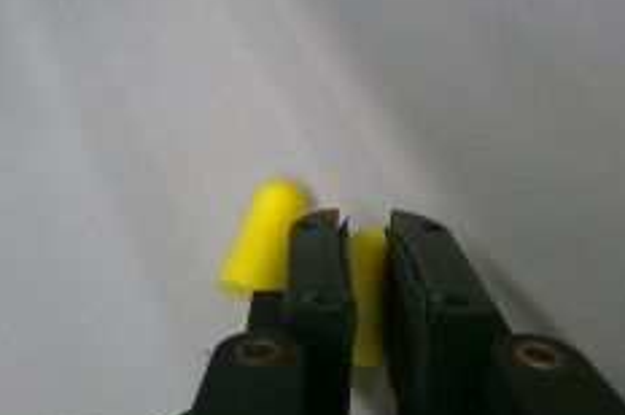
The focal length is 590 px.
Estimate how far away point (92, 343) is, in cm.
12.3
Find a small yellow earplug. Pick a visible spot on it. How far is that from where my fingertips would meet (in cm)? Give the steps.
Where the fingertips would meet: pixel (352, 249), depth: about 11.2 cm
Small yellow earplug: pixel (254, 270), depth: about 9.1 cm
Forward = object depth - fingertip depth = 9.1 - 11.2 = -2.1 cm
Right of the fingertips: about -1.7 cm
Down from the fingertips: about 0.2 cm
Distance = sqrt(forward^2 + right^2 + down^2) = sqrt((-2.1)^2 + (-1.7)^2 + 0.2^2) = 2.7 cm
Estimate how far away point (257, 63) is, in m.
0.140
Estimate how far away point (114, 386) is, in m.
0.118
